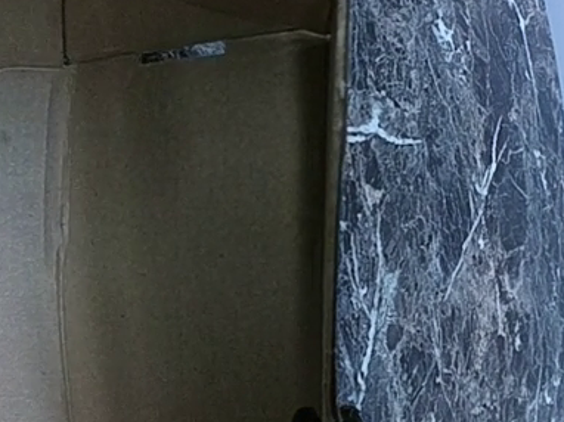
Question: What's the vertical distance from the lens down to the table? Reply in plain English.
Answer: The lens's height over the table is 19 centimeters.

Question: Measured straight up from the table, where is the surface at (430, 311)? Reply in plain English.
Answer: Relative to the table, the height of the surface at (430, 311) is 0 centimeters.

